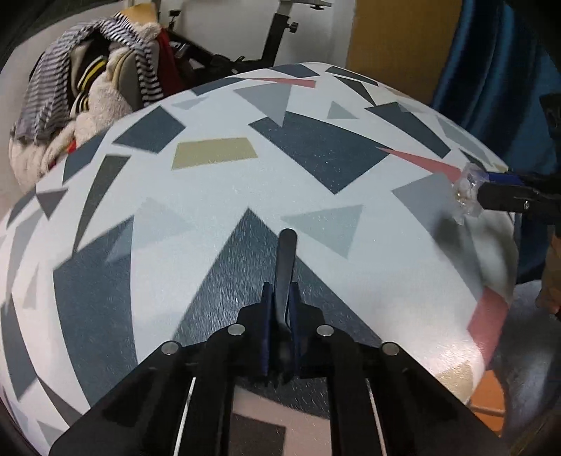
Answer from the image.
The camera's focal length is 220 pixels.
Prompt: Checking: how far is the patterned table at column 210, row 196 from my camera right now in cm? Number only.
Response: 17.1

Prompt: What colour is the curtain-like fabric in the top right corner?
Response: It is dark blue.

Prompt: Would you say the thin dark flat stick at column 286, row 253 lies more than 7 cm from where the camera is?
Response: Yes

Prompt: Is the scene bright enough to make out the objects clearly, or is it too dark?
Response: Bright enough

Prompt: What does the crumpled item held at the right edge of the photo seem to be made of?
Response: It seems to be made of thin, clear plastic.

